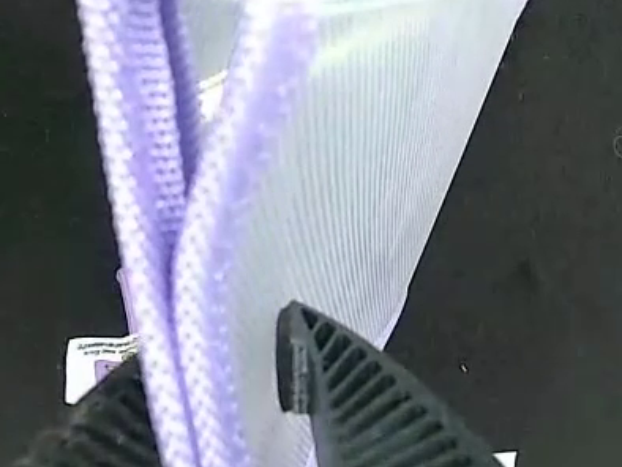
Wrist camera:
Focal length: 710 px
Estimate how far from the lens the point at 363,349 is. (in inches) 4.7 in.
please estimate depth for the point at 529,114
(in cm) 26.3 cm.
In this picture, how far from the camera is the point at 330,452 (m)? 0.100 m.
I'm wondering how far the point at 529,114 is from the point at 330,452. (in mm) 196 mm.
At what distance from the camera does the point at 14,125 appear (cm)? 23.4 cm.
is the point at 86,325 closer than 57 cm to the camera Yes.
